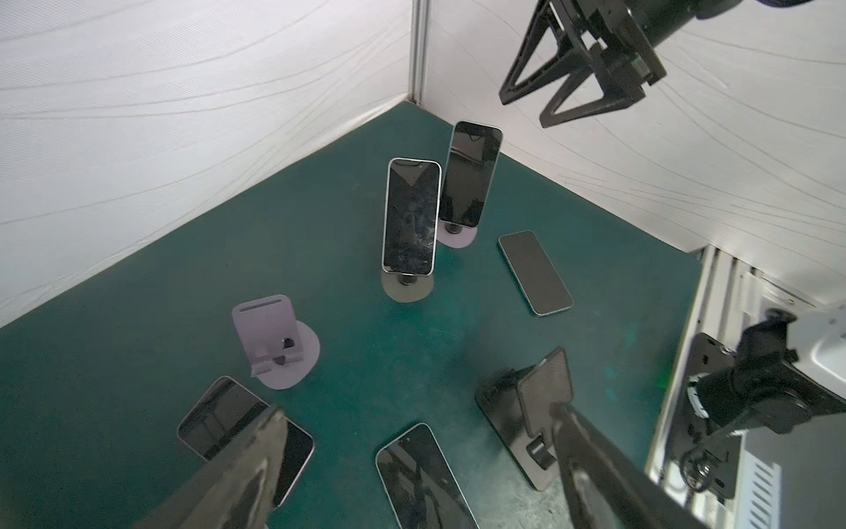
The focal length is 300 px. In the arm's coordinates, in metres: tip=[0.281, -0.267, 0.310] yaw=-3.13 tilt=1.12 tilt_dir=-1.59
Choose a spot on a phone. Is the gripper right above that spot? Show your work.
Phone: at (418, 480)
Spot straight below the gripper: (401, 476)
Error right in the picture ≈ 0.020 m
Error up in the picture ≈ -0.003 m
Picture right, in the arm's axes = (cos(yaw), sin(yaw)) = (cos(-3.13), sin(-3.13)) = (-1.000, -0.012)
Picture up, in the arm's axes = (-sin(yaw), cos(yaw)) = (0.012, -1.000)
Move = error right × picture right + error up × picture up = 0.020 × (-1.000, -0.012) + (-0.003) × (0.012, -1.000) = (-0.020, 0.003) m
Target = tip + move = (0.281, -0.267) + (-0.020, 0.003) = (0.261, -0.264) m
Length of the move = √((-0.020)² + 0.003²) = 0.02022 m
Lined up (within 0.02 m)? 0.02022 ≥ 0.02, so no
